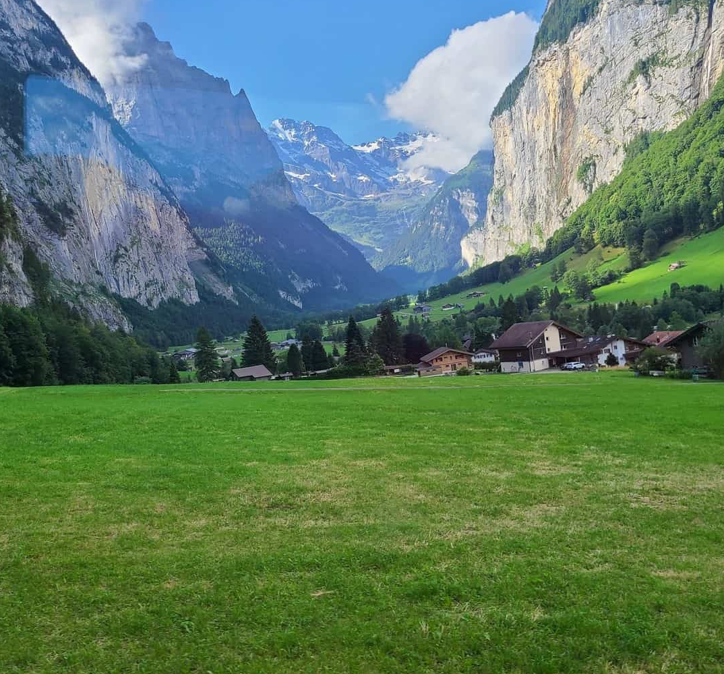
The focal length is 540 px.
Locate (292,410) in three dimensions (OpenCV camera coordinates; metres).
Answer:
(-3.87, 4.18, 30.19)

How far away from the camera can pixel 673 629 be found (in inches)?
260

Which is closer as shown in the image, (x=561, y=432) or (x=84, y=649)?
(x=84, y=649)

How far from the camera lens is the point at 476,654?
627 cm

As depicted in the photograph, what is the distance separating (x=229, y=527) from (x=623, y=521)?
806 centimetres

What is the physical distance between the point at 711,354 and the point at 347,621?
6215 cm

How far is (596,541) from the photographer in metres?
9.63

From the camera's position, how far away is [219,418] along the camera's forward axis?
85.7 ft

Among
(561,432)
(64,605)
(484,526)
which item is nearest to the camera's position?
(64,605)

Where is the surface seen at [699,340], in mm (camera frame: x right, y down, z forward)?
(39284, 478, 60748)

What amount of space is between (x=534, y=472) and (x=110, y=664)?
38.8 ft

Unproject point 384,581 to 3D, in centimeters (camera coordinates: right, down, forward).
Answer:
(35, 379, 814)

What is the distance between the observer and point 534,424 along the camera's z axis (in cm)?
2425

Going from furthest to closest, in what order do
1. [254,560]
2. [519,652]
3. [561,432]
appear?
[561,432] → [254,560] → [519,652]

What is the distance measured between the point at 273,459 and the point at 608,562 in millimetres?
10643

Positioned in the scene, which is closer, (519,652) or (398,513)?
(519,652)

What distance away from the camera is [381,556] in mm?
9073

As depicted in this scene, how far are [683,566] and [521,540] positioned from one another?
265cm

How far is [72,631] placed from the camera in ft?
22.6

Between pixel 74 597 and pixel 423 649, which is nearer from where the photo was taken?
pixel 423 649

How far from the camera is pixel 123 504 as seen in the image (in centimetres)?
1202

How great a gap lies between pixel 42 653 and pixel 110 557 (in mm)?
2676

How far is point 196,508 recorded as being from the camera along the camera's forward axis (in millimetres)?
11822
